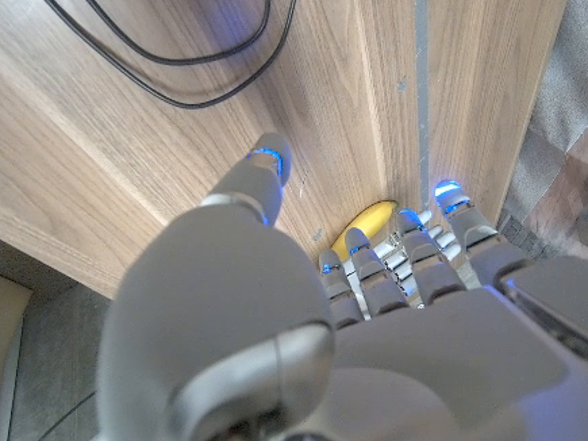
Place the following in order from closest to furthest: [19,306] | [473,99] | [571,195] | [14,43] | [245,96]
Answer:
[14,43]
[245,96]
[473,99]
[571,195]
[19,306]

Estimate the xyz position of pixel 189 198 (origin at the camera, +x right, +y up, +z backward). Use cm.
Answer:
(-11.4, 2.2, -34.6)

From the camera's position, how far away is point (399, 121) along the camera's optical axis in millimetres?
412

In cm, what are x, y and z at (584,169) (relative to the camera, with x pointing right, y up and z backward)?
(53.1, 8.5, -50.7)

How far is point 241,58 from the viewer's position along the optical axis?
285 millimetres

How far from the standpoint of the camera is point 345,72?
0.337 m

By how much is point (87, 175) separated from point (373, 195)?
37.1cm

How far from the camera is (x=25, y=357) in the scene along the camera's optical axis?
1.181m

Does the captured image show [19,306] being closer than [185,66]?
No

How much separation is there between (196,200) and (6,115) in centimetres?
15.7

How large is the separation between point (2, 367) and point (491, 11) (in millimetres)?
1600

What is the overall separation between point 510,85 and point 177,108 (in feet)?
1.678

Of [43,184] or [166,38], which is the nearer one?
[166,38]

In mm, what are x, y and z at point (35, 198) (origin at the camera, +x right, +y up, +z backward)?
(-223, 17, -283)

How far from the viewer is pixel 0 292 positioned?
1211 millimetres

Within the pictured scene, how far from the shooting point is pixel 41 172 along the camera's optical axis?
0.273 m

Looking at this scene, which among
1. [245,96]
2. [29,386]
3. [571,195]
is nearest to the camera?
[245,96]

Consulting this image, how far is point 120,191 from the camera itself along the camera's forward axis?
1.016 ft

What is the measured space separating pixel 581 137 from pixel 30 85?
74.2 centimetres

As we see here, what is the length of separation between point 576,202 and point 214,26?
2.310 ft

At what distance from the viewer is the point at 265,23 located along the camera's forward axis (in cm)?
27.6

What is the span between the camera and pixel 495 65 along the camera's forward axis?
0.433 meters
